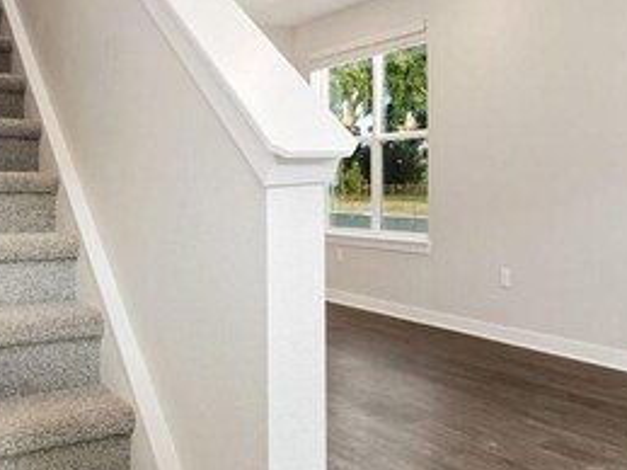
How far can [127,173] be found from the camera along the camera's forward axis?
1746 mm

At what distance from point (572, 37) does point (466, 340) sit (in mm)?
2022

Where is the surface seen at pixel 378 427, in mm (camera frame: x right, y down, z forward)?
(292, 813, 3020)

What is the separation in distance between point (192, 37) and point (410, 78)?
14.6 ft

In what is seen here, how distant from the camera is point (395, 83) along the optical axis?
5735 mm

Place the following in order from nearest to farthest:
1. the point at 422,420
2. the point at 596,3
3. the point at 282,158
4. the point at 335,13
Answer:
1. the point at 282,158
2. the point at 422,420
3. the point at 596,3
4. the point at 335,13

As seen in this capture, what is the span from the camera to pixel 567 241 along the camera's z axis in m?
4.13

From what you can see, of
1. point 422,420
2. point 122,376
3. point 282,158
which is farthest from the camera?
point 422,420

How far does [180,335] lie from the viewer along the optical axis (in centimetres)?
145

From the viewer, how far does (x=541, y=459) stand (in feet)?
8.50

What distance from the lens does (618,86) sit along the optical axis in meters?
3.79

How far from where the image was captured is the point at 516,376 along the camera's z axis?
372cm

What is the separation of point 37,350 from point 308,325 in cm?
86

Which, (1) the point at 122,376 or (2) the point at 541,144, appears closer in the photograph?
(1) the point at 122,376

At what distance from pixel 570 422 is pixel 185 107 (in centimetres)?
232

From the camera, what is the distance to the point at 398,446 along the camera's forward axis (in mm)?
2787

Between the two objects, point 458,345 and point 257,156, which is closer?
point 257,156

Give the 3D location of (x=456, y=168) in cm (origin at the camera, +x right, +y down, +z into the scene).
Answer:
(104, -48, 500)

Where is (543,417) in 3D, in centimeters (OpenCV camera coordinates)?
(102, 80, 305)

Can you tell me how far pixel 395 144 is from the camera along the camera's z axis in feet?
19.1

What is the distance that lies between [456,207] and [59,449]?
3.86 m

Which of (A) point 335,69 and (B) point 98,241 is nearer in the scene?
(B) point 98,241

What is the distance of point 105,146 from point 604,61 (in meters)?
3.03
